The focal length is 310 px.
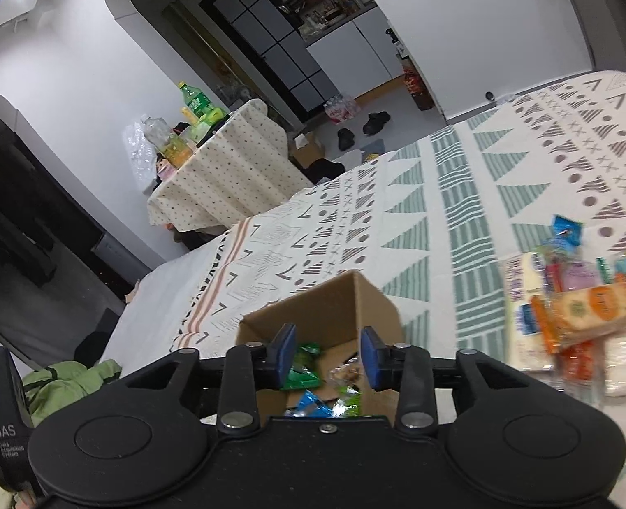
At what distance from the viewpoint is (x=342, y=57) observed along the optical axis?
222.8cm

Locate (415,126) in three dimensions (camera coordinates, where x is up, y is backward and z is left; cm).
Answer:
(75.9, -163.8, -60.1)

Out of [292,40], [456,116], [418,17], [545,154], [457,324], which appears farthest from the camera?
[292,40]

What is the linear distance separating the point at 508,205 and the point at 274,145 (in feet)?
2.904

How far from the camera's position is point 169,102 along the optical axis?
156.1cm

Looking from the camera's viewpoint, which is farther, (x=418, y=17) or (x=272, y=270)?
(x=418, y=17)

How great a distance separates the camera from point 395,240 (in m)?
0.432

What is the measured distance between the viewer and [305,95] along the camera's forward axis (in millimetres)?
3083

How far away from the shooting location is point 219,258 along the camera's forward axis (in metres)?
0.841

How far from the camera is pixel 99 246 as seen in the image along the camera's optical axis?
200.1cm

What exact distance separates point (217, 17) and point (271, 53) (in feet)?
2.586

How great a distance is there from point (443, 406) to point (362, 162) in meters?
1.684

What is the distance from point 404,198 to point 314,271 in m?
0.194

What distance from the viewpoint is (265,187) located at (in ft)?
3.198

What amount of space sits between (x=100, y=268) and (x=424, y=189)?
279.7 centimetres

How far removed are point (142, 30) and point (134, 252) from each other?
145.2 centimetres

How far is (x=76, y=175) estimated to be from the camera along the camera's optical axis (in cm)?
131.6

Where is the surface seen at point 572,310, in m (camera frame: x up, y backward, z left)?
(-0.040, -0.158, -0.185)

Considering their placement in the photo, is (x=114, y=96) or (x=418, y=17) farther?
(x=114, y=96)

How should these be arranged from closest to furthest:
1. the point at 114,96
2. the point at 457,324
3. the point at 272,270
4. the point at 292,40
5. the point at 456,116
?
the point at 457,324
the point at 272,270
the point at 456,116
the point at 114,96
the point at 292,40

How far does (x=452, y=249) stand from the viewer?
35.0 centimetres

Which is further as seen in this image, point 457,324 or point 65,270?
point 65,270

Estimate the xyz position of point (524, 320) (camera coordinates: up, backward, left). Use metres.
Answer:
(-0.054, -0.201, -0.170)
